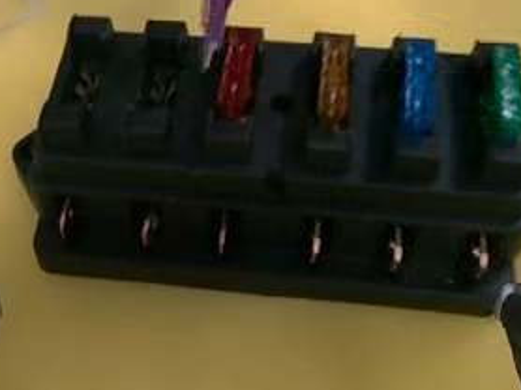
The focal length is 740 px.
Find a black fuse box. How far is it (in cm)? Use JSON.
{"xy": [152, 188], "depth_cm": 14.7}
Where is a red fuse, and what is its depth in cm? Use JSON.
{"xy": [237, 89], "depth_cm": 14.3}
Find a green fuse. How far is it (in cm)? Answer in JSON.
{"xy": [506, 104], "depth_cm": 13.7}
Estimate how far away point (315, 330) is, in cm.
15.5
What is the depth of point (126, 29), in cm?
19.7
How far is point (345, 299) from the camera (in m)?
0.154
